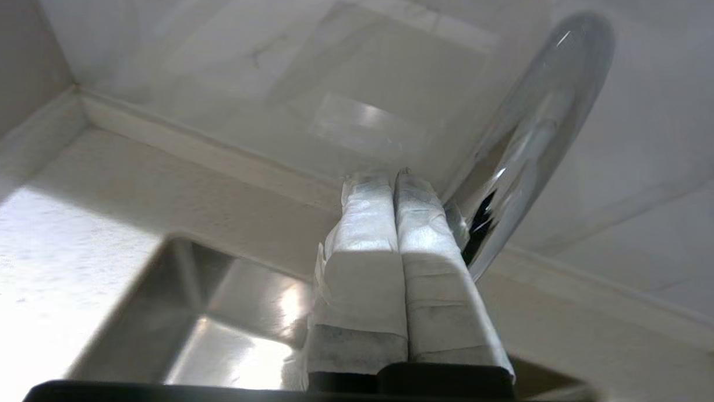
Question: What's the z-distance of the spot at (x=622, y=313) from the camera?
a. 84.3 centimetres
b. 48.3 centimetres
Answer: b

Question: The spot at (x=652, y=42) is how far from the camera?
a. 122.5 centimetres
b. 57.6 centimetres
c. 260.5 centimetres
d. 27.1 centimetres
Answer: d

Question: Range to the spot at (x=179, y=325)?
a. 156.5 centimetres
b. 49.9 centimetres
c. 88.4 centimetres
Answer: b

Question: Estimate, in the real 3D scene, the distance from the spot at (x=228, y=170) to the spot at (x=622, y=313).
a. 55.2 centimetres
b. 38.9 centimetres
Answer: a

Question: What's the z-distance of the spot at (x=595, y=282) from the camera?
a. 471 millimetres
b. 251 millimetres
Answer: a

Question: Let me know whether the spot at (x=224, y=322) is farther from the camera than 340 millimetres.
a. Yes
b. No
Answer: a

